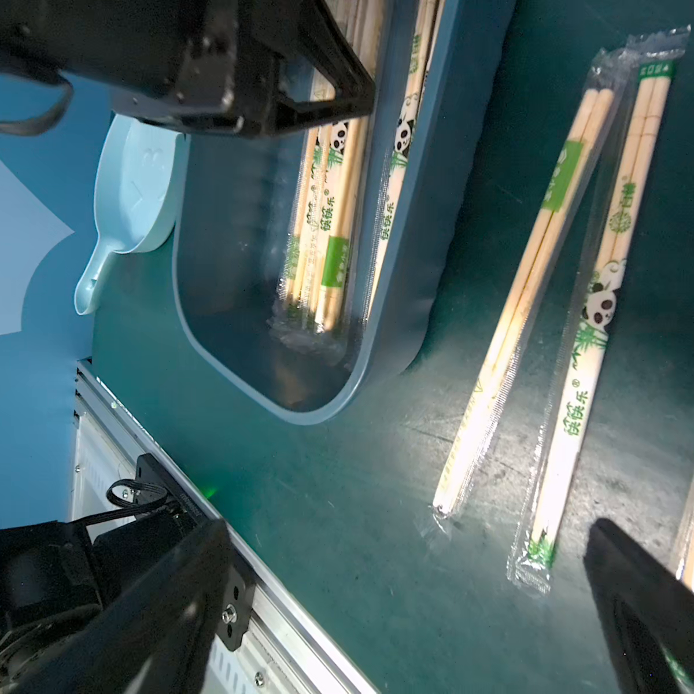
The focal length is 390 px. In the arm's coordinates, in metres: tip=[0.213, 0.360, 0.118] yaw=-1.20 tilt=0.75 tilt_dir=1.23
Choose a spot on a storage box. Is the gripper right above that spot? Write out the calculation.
Storage box: pixel (416, 228)
Going straight down, the gripper lands at: (532, 450)
Error right in the image ≈ -0.029 m
Error up in the image ≈ 0.089 m
Image right, in the arm's axes = (cos(yaw), sin(yaw)) = (cos(-1.20), sin(-1.20)) = (0.362, -0.932)
Image up, in the arm's axes = (-sin(yaw), cos(yaw)) = (0.932, 0.362)
Move = error right × image right + error up × image up = -0.029 × (0.362, -0.932) + 0.089 × (0.932, 0.362) = (0.072, 0.059) m
Target = tip + move = (0.213, 0.360) + (0.072, 0.059) = (0.285, 0.419) m
Distance to move = √(0.072² + 0.059²) = 0.093 m
Lined up (within 0.02 m)? 0.093 ≥ 0.02, so no
